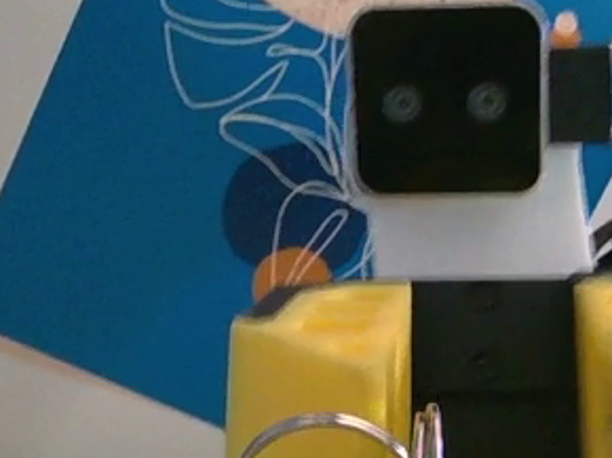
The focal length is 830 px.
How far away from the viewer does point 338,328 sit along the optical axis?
0.397 ft

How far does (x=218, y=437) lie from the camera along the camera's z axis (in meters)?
0.686

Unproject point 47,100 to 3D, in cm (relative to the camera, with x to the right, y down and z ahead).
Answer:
(-18.9, -9.5, 63.4)

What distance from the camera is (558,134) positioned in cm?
17.5

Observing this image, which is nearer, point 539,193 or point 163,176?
point 539,193

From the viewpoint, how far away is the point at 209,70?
2.054 feet

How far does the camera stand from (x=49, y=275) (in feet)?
2.172

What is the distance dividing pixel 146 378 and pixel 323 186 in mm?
208

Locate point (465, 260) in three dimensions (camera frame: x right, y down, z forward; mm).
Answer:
(34, 7, 176)

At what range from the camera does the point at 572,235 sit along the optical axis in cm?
17.2

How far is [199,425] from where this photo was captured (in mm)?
684

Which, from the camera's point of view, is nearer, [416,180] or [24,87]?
[416,180]

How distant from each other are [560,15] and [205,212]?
30.9 centimetres

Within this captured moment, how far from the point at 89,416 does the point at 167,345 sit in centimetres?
8.7

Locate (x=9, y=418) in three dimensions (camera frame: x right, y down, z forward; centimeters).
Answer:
(-23.1, 14.9, 68.7)

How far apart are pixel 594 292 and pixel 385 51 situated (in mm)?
67

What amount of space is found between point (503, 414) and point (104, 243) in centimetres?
52.9

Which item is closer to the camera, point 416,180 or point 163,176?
point 416,180

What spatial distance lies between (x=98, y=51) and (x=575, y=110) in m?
0.508

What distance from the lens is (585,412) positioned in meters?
0.149

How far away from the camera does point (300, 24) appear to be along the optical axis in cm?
61.7
